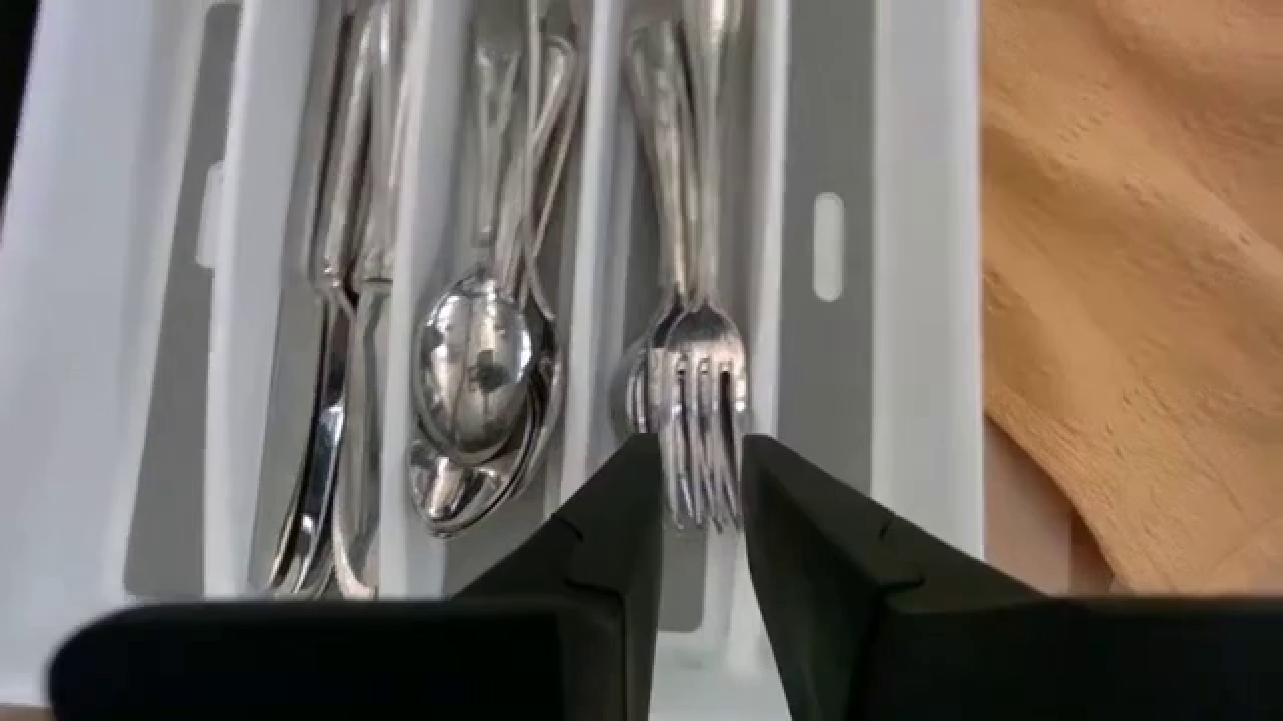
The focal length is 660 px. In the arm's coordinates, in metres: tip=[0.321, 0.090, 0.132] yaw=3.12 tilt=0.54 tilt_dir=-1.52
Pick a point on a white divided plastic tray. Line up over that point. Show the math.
White divided plastic tray: at (87, 241)
Going straight down, the gripper lands at: (684, 473)
Gap right in the picture ≈ -0.208 m
Gap up in the picture ≈ 0.079 m
Picture right, in the arm's axes = (cos(yaw), sin(yaw)) = (cos(3.12), sin(3.12)) = (-1.000, 0.022)
Picture up, in the arm's axes = (-sin(yaw), cos(yaw)) = (-0.022, -1.000)
Move = gap right × picture right + gap up × picture up = -0.208 × (-1.000, 0.022) + 0.079 × (-0.022, -1.000) = (0.206, -0.084) m
New position = tip + move = (0.321, 0.090) + (0.206, -0.084) = (0.527, 0.006) m
Length of the move = √(0.206² + (-0.084)²) = 0.222 m
Lined up already (within 0.02 m)? 0.222 ≥ 0.02, so no
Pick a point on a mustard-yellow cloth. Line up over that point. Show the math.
Mustard-yellow cloth: at (1133, 83)
Going straight down, the gripper lands at: (684, 473)
Gap right in the picture ≈ 0.175 m
Gap up in the picture ≈ 0.150 m
Picture right, in the arm's axes = (cos(yaw), sin(yaw)) = (cos(3.12), sin(3.12)) = (-1.000, 0.022)
Picture up, in the arm's axes = (-sin(yaw), cos(yaw)) = (-0.022, -1.000)
Move = gap right × picture right + gap up × picture up = 0.175 × (-1.000, 0.022) + 0.150 × (-0.022, -1.000) = (-0.178, -0.146) m
New position = tip + move = (0.321, 0.090) + (-0.178, -0.146) = (0.143, -0.056) m
Length of the move = √((-0.178)² + (-0.146)²) = 0.230 m
Lined up already (within 0.02 m)? 0.230 ≥ 0.02, so no
